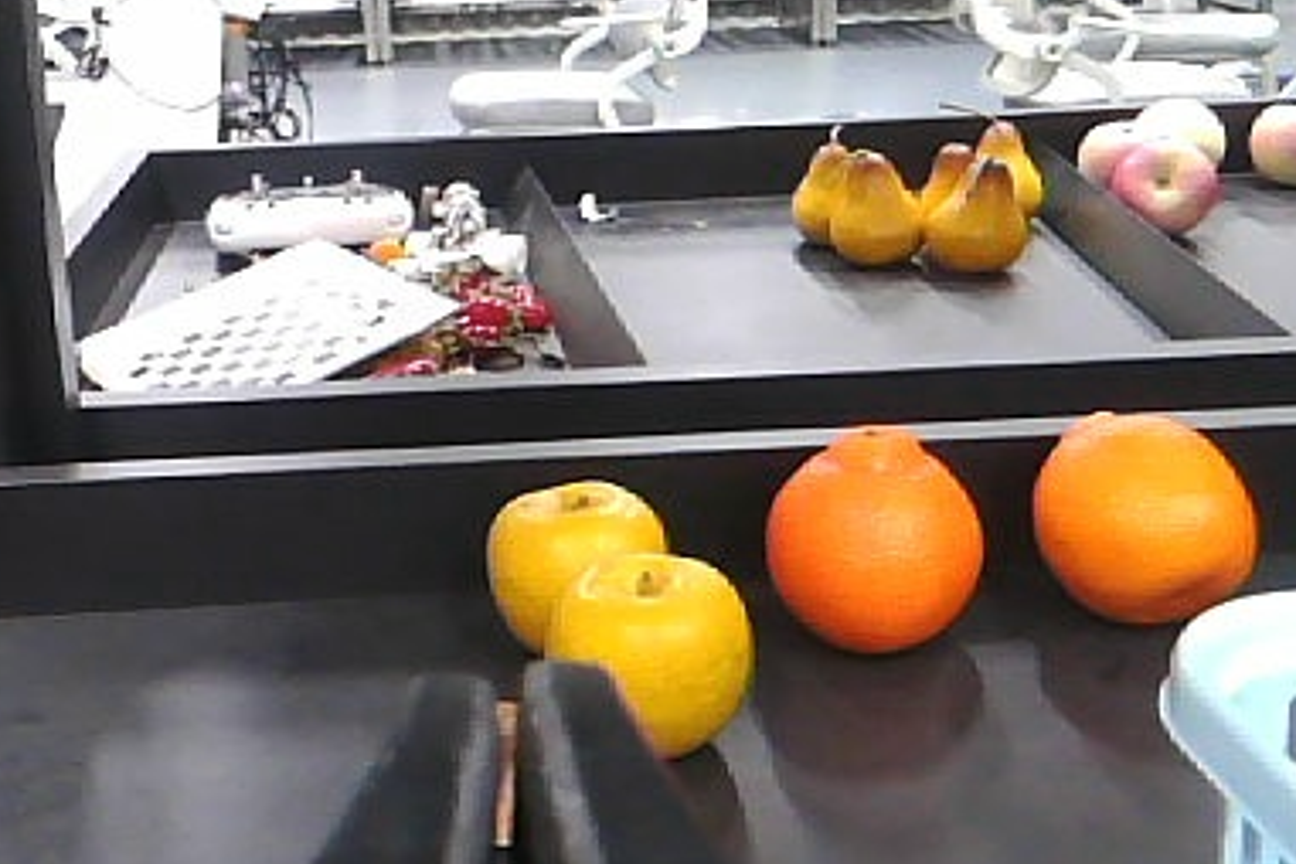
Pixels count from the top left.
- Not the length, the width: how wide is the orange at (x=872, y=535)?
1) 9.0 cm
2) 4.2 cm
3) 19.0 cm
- 1)
